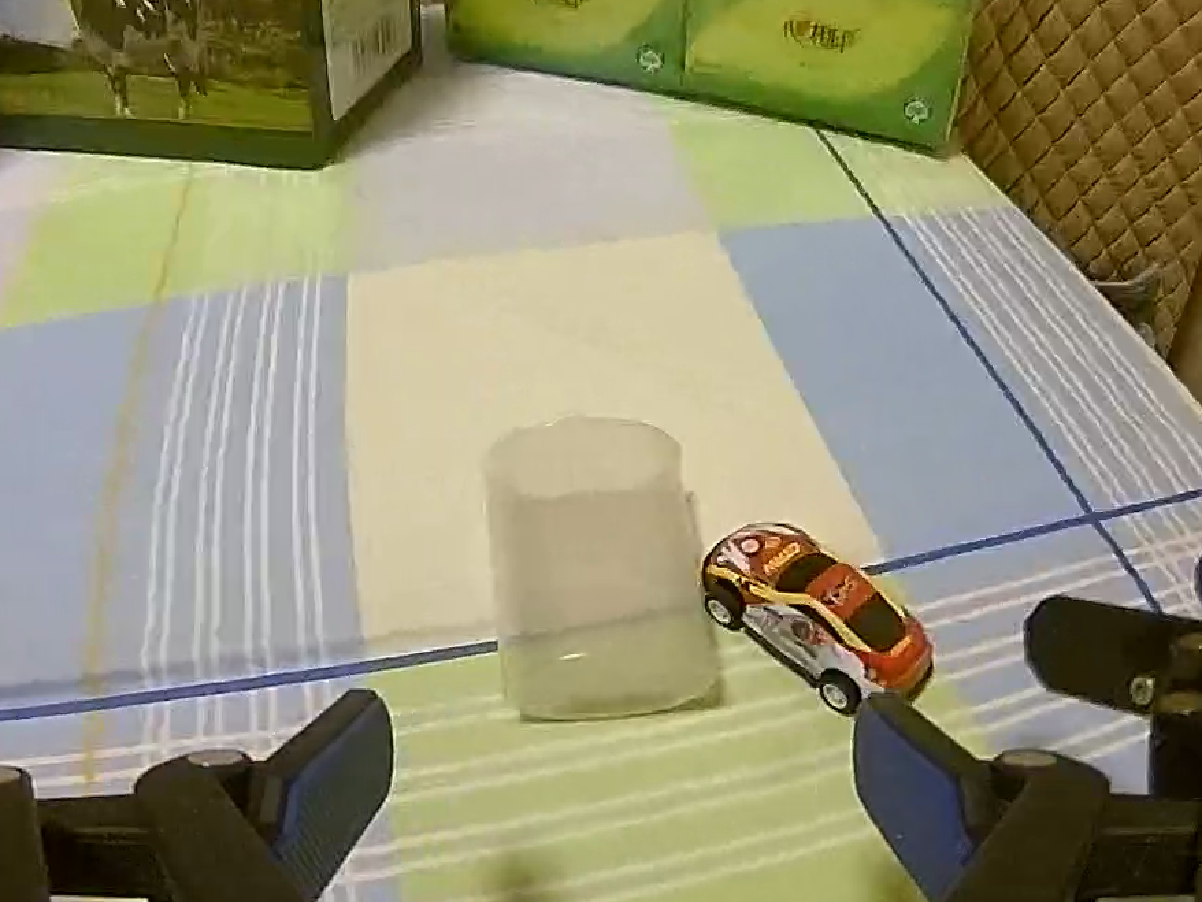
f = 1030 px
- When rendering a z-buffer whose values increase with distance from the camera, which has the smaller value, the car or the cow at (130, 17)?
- The car.
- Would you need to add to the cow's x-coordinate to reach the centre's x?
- Yes.
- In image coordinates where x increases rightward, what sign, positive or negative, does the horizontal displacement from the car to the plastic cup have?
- Negative.
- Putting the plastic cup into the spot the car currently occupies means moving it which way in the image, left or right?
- Right.
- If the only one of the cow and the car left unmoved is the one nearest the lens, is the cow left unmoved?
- No.
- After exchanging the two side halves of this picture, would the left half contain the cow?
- No.
